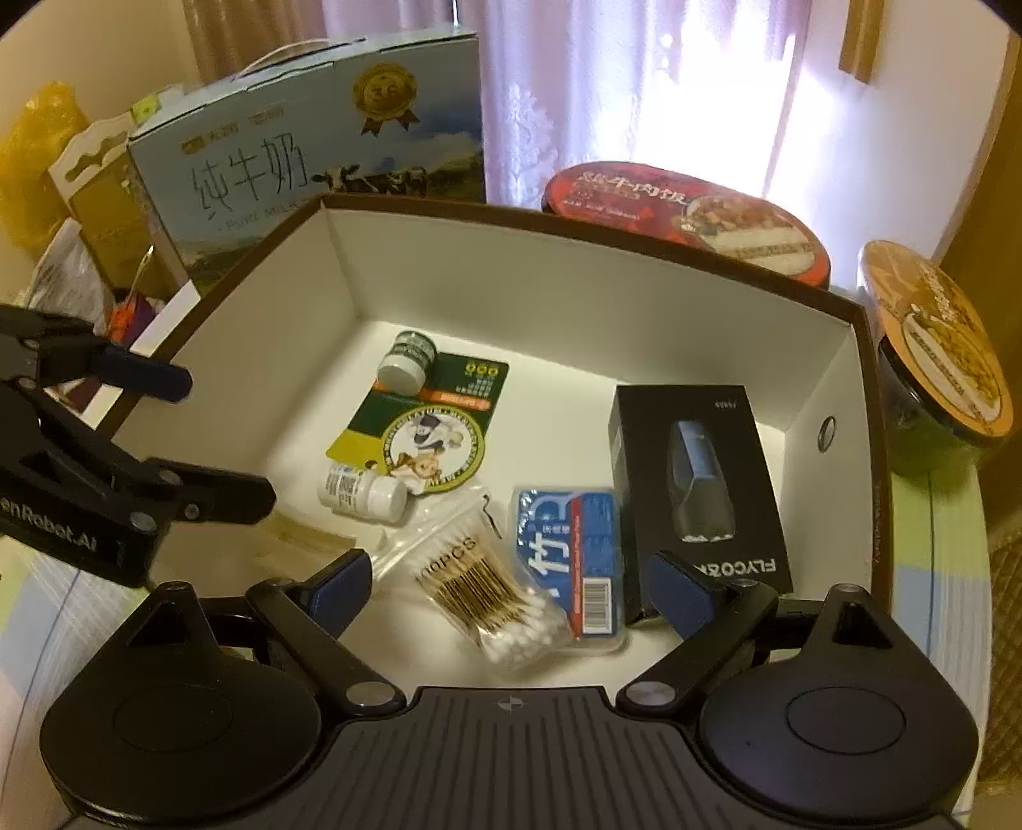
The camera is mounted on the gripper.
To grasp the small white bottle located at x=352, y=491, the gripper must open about 3 cm.
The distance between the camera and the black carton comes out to 22 cm.
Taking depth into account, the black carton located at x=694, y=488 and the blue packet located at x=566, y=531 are 6 cm apart.
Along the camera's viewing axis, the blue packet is 23 cm out.
